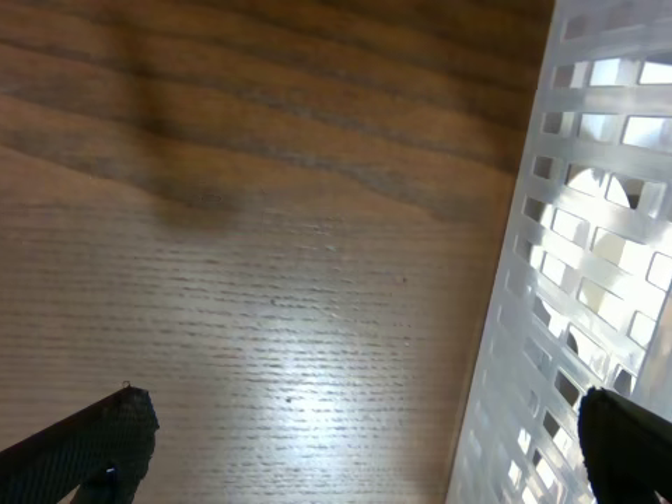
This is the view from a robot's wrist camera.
Q: Where along the depth axis is pixel (490, 205), counting from the camera, in centimetres?
A: 16.1 cm
Q: Is pixel (105, 382) in front of pixel (74, 65), as seen from the camera? (yes/no)
A: No
Q: Report the point-to-point distance between pixel (174, 308) and pixel (105, 382). Use centimetres.
A: 3.8 cm
Q: Camera-to-pixel (153, 178) range, in centimetres?
A: 14.5 cm
Q: camera to pixel (174, 308) distance pls
Use centimetres.
A: 16.0 cm
